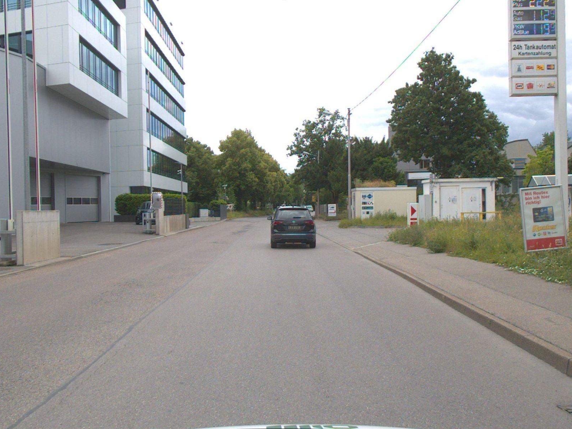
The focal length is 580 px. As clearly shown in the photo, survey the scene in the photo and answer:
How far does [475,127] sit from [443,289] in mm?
41818

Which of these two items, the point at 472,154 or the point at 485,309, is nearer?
the point at 485,309

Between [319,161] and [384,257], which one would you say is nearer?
[384,257]

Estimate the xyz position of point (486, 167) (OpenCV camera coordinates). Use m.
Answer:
(16.60, -3.73, 47.81)

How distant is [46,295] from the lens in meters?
10.6

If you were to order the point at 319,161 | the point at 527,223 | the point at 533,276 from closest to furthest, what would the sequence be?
the point at 533,276, the point at 527,223, the point at 319,161

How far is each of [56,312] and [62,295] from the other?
1831 millimetres

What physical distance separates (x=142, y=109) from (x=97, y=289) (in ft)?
143

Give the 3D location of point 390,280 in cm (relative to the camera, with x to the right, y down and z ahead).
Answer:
(220, 131, 1215)

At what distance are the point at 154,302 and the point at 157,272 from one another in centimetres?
490

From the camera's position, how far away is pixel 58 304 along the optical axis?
9.37 metres

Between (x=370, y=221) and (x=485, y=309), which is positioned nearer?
(x=485, y=309)

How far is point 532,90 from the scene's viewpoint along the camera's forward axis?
15404 millimetres

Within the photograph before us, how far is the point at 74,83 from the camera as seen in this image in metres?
34.4

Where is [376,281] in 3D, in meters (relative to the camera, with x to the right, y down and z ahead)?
(1.86, 1.32, 11.93)

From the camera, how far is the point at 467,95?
4859 cm

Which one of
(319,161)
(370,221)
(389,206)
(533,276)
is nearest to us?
(533,276)

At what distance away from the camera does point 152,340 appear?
6918 mm

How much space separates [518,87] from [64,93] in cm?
2900

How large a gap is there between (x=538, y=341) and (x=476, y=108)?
1865 inches

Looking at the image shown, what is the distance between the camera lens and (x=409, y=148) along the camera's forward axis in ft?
167

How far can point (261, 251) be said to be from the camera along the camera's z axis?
21346 mm

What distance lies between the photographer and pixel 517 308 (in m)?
8.06
